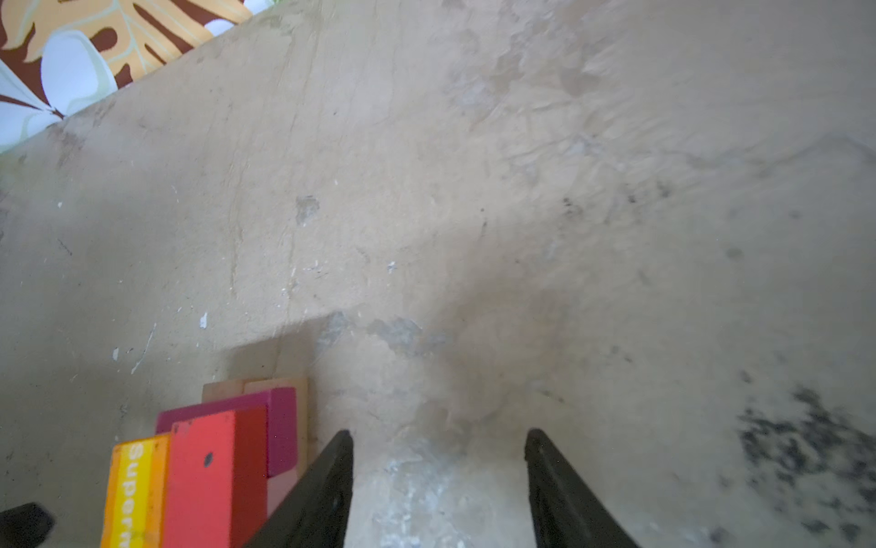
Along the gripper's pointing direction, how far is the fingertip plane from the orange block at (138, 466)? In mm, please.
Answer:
10 mm.
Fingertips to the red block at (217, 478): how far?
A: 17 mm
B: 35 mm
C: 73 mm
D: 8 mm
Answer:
C
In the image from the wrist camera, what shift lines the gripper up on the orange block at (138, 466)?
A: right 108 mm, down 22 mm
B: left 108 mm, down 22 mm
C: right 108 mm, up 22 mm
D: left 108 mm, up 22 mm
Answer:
B
